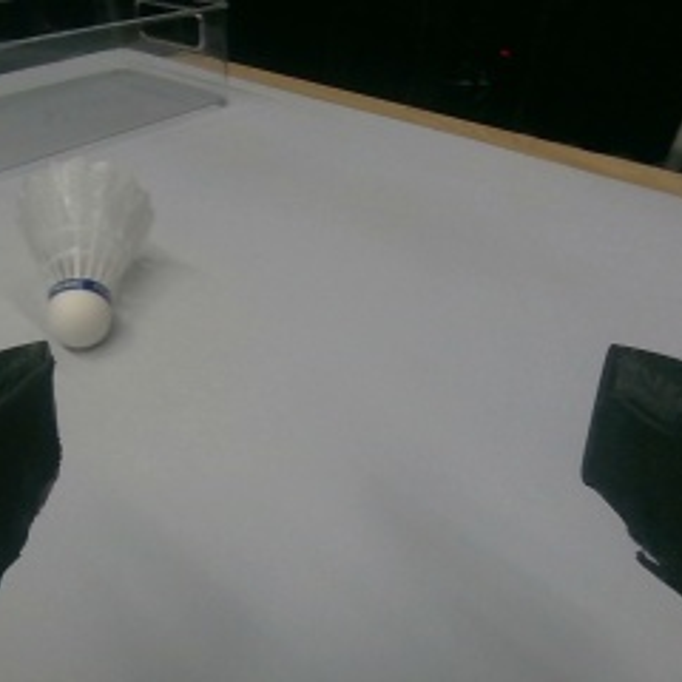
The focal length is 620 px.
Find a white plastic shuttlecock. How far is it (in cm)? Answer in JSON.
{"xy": [83, 203], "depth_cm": 27.3}
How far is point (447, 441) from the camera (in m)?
0.221
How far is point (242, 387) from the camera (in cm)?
24.3
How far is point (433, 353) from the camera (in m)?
0.260
